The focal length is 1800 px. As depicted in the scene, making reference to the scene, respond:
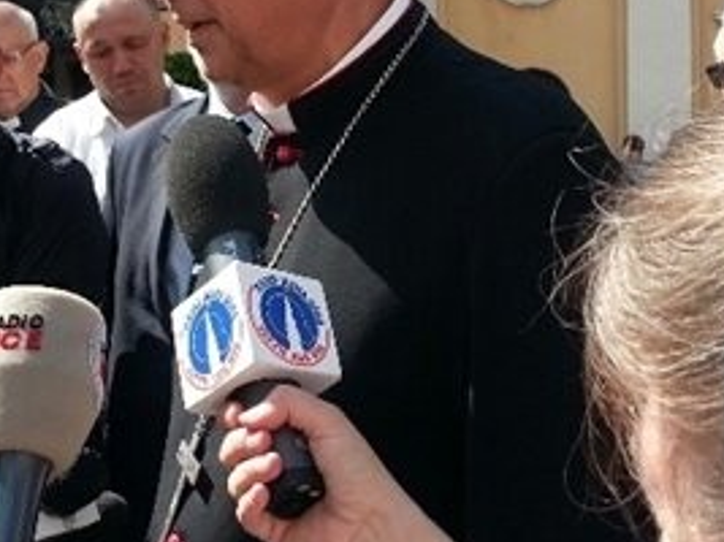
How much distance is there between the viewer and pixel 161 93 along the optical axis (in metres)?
6.22

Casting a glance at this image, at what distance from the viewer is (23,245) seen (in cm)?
342

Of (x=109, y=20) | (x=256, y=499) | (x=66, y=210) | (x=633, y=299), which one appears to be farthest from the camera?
(x=109, y=20)

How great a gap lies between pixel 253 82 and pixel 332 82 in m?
0.13

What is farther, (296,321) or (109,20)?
(109,20)

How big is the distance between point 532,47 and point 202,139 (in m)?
15.0

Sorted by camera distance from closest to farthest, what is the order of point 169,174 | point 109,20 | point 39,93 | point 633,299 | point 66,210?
1. point 633,299
2. point 169,174
3. point 66,210
4. point 109,20
5. point 39,93

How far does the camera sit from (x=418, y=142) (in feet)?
7.37

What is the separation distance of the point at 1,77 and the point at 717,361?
5.34m

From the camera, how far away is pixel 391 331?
7.01ft

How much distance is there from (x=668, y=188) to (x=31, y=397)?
0.68m

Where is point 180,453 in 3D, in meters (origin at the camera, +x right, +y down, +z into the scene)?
(-0.22, 0.22, 2.22)

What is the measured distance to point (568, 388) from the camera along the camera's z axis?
207 centimetres

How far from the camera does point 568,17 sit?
16694mm

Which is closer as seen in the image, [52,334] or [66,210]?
[52,334]

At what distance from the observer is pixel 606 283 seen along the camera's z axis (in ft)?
3.74

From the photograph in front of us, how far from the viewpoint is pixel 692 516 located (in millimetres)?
1027

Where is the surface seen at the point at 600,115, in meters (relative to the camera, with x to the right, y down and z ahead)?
(2.21, -1.44, 16.60)

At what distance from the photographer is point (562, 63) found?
16746 mm

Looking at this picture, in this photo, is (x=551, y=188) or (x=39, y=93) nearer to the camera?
(x=551, y=188)

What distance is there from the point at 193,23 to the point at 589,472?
0.81 metres

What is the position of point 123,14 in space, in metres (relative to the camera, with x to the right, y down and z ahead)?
(-0.82, -0.88, 6.12)

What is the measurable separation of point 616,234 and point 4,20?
18.6 feet
